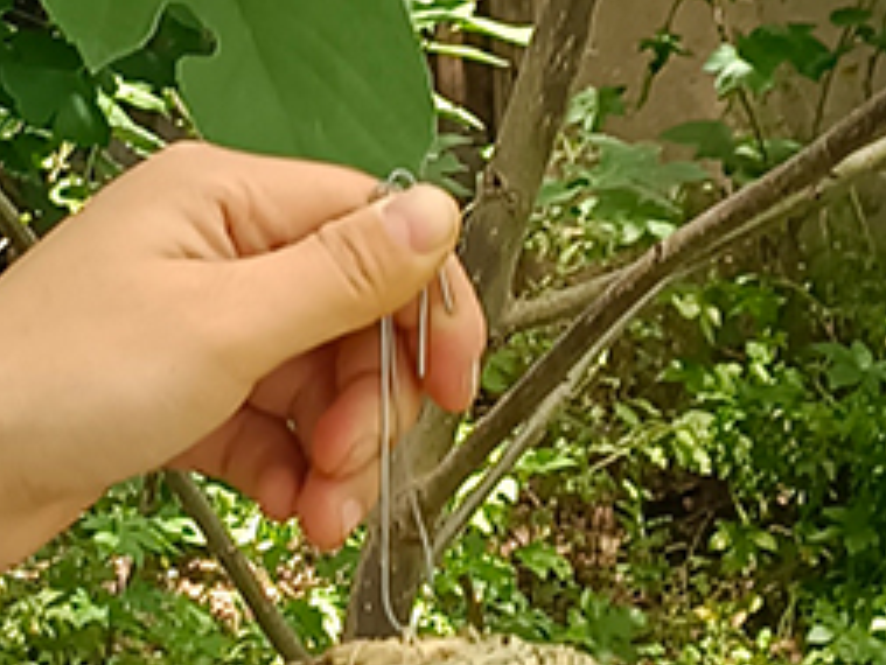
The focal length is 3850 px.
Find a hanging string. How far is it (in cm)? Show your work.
Position in the image: (393, 439)
Endpoints: (390, 631), (411, 173)
Size in the image = √((411 − 390)² + (631 − 173)²) = 458 px
Actual size ≈ 10.2 cm
Depth = focal length × actual size ÷ size in the image = 3850 × 10.2 ÷ 458 = 85.7 cm
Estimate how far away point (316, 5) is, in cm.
64.1
